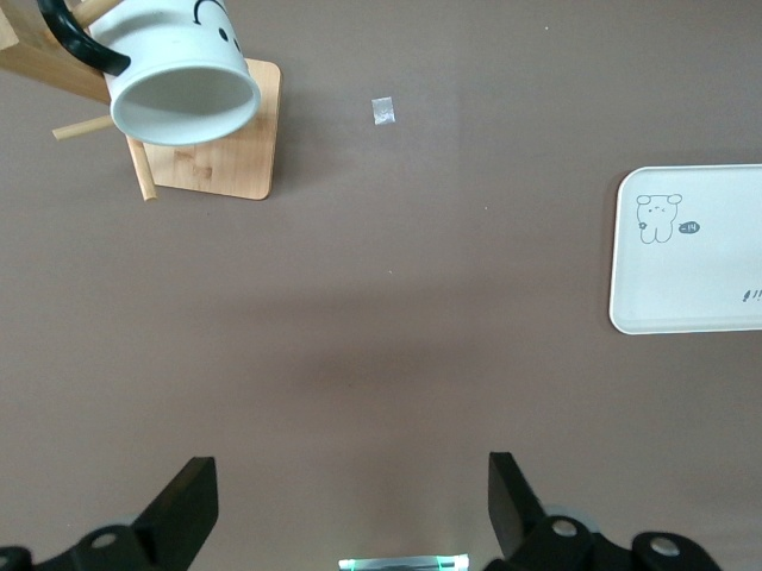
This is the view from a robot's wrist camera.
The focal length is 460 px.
Before grasping the cup, what lateral and vertical alignment move is needed? Reply in plain English. -> To point right at the cup, I need to shift 11.5 centimeters to the left and 18.7 centimeters up.
Compute the depth of the cup in camera coordinates. Reply in plain English. -> The camera is separated from the cup by 26.7 centimeters.
